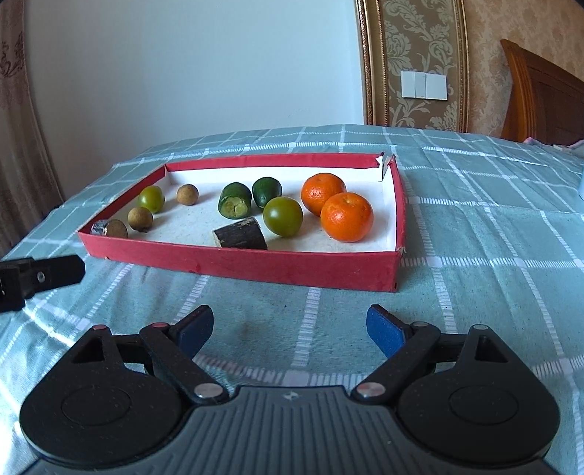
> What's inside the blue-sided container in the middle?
Its sides are red, not blue; it holds round fruit-like items and a dark block.
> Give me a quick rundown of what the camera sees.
A shallow red box with a white interior sits on a striped blue-green cloth, holding orange and green fruit-like balls, some smaller brownish and dark green round items, and a dark block. Behind it are a pale wall, patterned panels with white switches, and a dark wooden headboard-like piece on the right. Black gripper parts show at the bottom and left edges.
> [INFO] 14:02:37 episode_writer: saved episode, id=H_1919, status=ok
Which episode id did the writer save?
H_1919
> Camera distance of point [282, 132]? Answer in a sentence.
From the lens, point [282, 132] is about 60.5 centimeters away.
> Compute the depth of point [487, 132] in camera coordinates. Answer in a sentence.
Point [487, 132] appears at a camera distance of 86.4 centimeters.
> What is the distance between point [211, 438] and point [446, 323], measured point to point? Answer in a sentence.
In the real scene, point [211, 438] and point [446, 323] are separated by 15.9 centimeters, point to point.
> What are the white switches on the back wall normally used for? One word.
Lighting
